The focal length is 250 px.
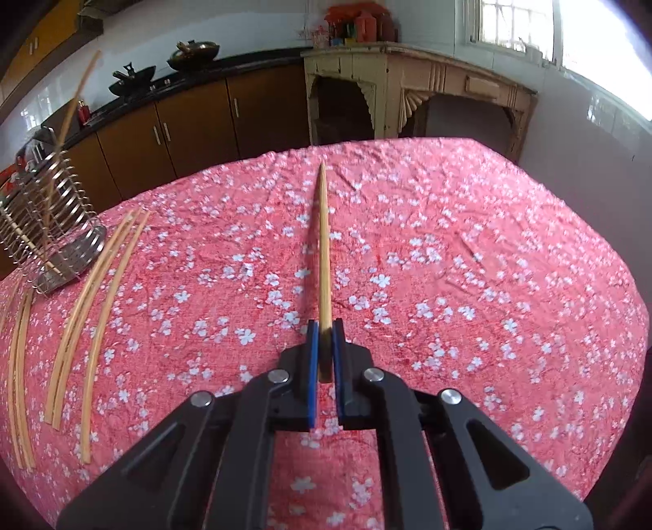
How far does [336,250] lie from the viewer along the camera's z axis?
18.6 centimetres

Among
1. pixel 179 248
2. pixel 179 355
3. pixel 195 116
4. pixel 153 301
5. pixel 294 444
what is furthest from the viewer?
pixel 195 116

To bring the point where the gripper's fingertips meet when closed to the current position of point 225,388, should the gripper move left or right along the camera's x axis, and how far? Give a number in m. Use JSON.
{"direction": "left", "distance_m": 0.054}

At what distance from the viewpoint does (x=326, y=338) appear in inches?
4.71

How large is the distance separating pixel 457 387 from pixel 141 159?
57.49 inches

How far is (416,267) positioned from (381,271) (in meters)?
0.03

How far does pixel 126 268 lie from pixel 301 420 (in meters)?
0.21

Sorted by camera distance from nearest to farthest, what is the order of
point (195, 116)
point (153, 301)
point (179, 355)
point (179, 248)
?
point (179, 355) → point (153, 301) → point (179, 248) → point (195, 116)

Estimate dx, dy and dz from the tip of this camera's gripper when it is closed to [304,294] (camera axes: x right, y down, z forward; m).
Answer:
(-0.014, -0.019, 0.029)

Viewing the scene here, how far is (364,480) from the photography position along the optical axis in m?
0.08

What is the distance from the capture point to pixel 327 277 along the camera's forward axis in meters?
0.14

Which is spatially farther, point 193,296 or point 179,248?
point 179,248

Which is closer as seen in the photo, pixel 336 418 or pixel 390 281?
pixel 336 418

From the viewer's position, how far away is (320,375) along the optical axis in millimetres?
112

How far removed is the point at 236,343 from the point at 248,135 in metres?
1.29

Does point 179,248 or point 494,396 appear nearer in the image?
point 494,396

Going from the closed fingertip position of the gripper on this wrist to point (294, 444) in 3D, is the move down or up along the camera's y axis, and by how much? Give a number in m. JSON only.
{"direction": "down", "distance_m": 0.048}

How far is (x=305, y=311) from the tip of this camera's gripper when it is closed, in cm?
2.6

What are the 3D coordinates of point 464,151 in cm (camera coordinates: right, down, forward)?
(24.1, -20.0, 35.3)

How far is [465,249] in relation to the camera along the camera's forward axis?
0.18m

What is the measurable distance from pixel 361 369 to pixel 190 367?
101mm

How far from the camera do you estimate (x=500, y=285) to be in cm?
15.7

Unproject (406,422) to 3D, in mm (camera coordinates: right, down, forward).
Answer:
(22, 43, 56)

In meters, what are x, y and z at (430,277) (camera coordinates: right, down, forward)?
(0.074, 0.008, 0.165)

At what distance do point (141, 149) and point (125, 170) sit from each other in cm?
15.1

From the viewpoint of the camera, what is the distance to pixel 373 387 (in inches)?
2.88

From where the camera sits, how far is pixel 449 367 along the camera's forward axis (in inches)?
4.70
